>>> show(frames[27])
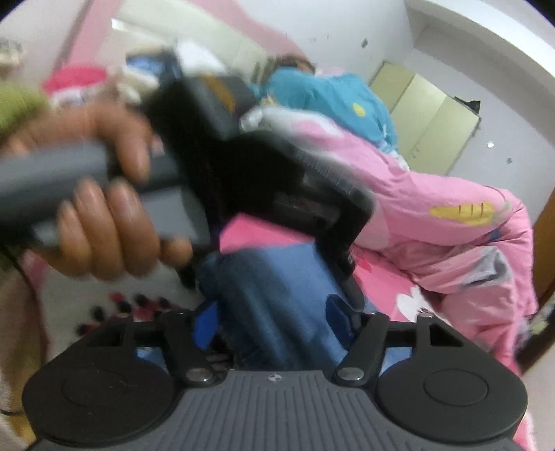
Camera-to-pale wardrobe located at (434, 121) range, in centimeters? It's 164.0 centimetres away.
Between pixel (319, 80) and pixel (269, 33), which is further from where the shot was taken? It would be pixel (269, 33).
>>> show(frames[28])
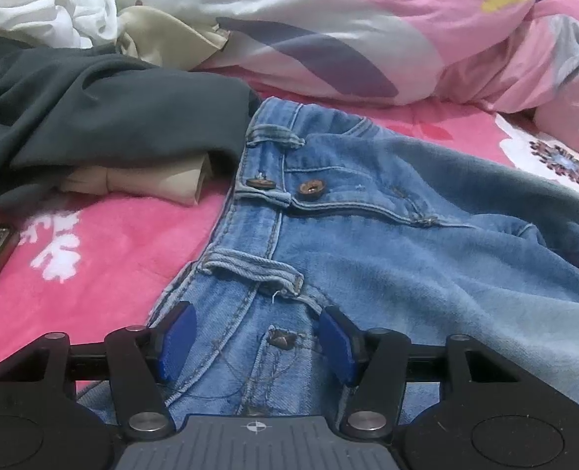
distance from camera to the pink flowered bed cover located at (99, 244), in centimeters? Maybe 19.4 centimetres.
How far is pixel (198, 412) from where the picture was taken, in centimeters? Its depth is about 13.0 centimetres.
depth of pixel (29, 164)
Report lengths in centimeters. Roughly 18.8 centimetres.
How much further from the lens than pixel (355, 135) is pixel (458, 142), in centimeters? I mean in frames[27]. Close to 80.3 centimetres.
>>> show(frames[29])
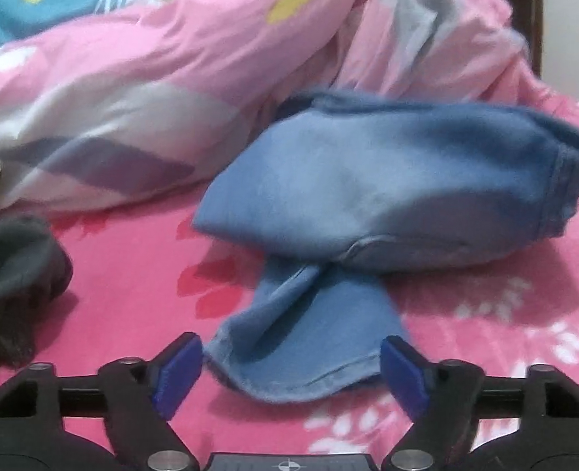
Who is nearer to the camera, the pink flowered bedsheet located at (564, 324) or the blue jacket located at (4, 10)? The pink flowered bedsheet is the nearer one.
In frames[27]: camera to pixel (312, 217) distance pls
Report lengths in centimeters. It's about 14.3 centimetres away.
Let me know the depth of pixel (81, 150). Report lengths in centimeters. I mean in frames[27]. Roughly 9.0 centimetres.
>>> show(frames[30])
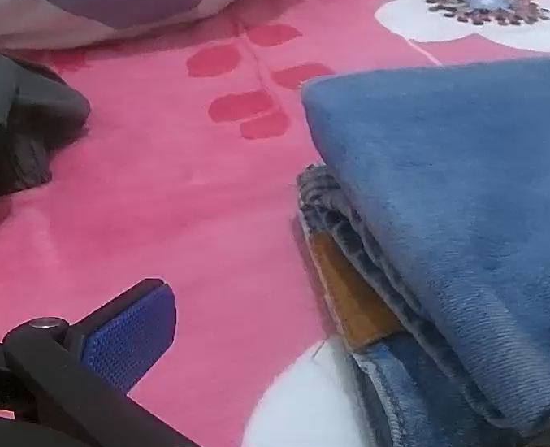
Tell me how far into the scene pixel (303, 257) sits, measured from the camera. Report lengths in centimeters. 26.4 centimetres from the camera.
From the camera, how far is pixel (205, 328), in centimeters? It's 23.2 centimetres away.
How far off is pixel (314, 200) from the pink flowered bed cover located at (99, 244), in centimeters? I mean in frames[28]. I get 13.4 centimetres.
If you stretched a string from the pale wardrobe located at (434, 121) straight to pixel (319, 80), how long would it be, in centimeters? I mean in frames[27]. I get 149.2 centimetres.
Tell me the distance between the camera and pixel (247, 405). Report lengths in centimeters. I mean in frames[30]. Looks like 20.0 centimetres.
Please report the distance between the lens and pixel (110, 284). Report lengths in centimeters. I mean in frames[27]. Somewhere near 16.9 centimetres.
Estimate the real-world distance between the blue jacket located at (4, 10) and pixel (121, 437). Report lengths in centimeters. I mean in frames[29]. About 74.1 centimetres, straight-line.
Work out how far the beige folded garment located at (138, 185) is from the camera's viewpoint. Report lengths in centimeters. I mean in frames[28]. Close to 22.5 centimetres.
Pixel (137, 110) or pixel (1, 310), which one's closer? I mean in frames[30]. Pixel (1, 310) is the nearer one.
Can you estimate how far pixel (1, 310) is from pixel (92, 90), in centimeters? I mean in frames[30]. About 22.9 centimetres apart.
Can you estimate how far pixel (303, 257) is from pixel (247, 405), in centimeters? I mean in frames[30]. Estimated: 8.2 centimetres.
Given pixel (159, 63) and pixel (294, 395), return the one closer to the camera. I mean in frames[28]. The nearer one is pixel (294, 395).
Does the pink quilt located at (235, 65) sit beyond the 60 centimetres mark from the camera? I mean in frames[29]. Nope.
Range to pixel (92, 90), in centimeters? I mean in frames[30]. Pixel (92, 90) sits about 42.6 centimetres away.
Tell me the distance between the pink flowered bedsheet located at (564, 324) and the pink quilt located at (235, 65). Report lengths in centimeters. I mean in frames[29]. Estimated: 35.3 centimetres.
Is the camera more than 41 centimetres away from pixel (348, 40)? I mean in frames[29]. Yep.
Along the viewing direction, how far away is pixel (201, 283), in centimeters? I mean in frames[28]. 18.1 centimetres or so.
